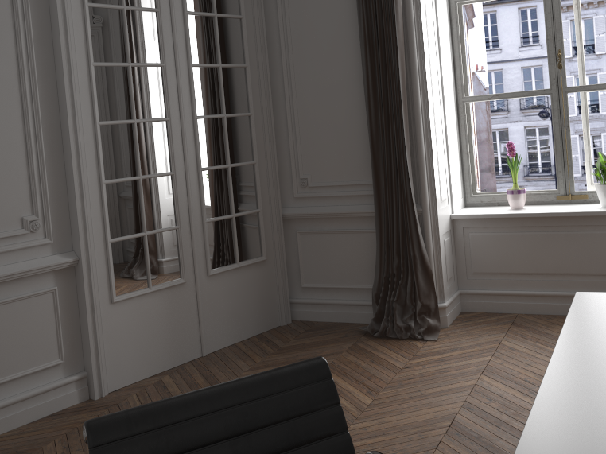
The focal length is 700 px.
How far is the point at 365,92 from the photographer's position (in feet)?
15.1

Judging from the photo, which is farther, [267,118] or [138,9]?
[267,118]

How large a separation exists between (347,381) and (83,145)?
6.31 ft

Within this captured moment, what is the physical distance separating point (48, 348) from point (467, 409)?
218 cm

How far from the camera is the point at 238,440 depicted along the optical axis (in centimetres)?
133

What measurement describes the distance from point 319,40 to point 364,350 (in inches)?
82.1

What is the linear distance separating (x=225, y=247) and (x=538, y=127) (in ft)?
14.4

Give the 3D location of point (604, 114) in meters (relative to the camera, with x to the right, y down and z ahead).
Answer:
(3.19, -1.19, 7.27)

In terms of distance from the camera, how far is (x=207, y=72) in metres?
4.50

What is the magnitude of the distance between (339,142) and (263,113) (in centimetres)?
57

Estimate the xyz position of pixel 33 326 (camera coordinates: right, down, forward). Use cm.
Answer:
(-140, 51, 379)

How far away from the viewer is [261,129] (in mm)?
4878

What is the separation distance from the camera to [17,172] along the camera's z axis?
12.1 ft

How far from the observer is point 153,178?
167 inches

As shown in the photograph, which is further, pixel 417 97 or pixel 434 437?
pixel 417 97

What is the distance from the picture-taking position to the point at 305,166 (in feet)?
16.3

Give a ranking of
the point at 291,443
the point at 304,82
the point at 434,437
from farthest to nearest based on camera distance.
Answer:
the point at 304,82 → the point at 434,437 → the point at 291,443

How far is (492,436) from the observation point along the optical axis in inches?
122

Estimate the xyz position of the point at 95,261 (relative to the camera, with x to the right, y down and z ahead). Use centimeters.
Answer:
(-114, 19, 397)

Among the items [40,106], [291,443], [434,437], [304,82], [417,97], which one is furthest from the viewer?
[304,82]

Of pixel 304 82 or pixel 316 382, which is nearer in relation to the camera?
pixel 316 382

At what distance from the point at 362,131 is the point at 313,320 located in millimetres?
1396

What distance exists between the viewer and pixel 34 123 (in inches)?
147
